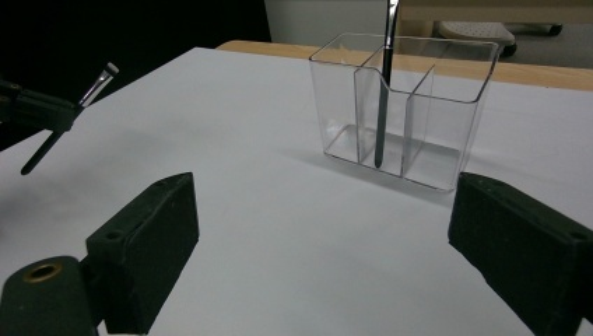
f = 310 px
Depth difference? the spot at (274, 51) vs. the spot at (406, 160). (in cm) Around 35.4 cm deeper.
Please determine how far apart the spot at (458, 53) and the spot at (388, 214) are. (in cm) Best guess: 13.6 cm.
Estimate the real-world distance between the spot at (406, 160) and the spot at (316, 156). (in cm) Straight line: 9.2 cm.
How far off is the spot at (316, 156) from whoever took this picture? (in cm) Estimated at 31.1 cm.
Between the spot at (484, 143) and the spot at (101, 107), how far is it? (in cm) The distance is about 55.0 cm.
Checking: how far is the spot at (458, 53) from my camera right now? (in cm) Maybe 23.2 cm.
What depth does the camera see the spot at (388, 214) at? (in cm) It's about 24.2 cm away.
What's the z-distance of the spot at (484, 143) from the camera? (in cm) It's about 28.2 cm away.
